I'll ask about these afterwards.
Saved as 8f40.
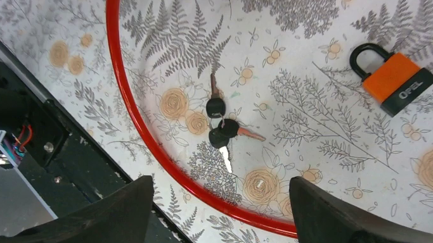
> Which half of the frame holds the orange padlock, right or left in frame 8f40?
right
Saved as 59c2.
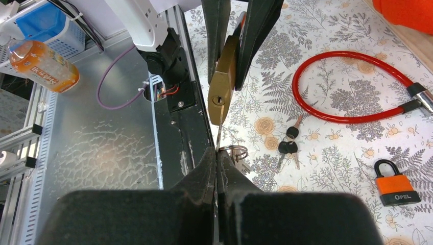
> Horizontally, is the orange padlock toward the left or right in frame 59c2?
right
